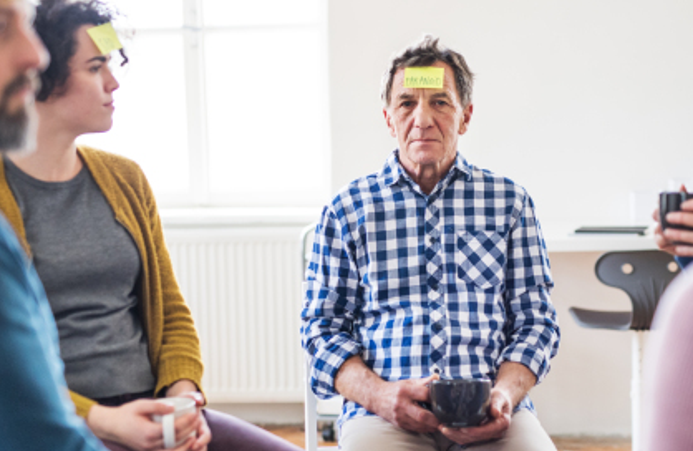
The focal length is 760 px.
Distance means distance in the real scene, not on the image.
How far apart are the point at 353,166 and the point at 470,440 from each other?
1.77 meters

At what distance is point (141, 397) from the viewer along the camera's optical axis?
1.53 metres

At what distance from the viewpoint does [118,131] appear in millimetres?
3630

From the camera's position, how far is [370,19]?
10.3 feet

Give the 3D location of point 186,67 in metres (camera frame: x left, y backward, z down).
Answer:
(0.73, -3.53, -0.73)

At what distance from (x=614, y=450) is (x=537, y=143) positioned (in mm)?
1260

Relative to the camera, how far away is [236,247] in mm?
3235

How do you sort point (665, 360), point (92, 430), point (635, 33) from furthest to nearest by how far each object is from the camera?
point (635, 33)
point (92, 430)
point (665, 360)

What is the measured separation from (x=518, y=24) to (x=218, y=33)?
54.3 inches

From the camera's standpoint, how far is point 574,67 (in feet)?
10.0

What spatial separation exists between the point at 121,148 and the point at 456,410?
2640mm

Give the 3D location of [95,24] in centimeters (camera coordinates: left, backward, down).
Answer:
(51, -158, -41)

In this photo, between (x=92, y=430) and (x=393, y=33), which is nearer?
(x=92, y=430)

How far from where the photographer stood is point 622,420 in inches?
123

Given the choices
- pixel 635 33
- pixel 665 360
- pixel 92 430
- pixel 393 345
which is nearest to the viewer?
pixel 665 360

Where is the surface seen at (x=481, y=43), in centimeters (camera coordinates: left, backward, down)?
(-55, -308, -74)

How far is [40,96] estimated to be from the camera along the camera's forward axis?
4.95 feet

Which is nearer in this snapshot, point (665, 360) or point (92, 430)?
point (665, 360)

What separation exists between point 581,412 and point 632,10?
1.65 metres

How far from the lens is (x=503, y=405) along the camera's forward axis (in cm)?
155

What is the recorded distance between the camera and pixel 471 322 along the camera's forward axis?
176 centimetres

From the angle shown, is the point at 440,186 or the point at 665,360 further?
the point at 440,186

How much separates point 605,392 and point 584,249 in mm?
819
